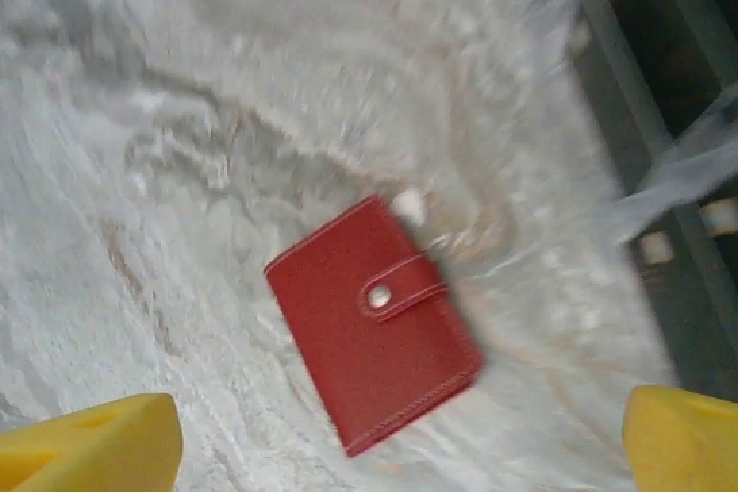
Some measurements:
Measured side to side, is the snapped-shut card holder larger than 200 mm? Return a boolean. false
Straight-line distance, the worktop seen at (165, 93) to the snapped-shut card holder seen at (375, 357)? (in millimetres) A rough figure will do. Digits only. 253
